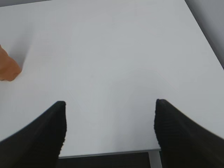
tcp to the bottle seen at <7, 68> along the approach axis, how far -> That'd be 31.5cm.
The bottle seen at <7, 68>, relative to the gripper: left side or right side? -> Left, no doubt.
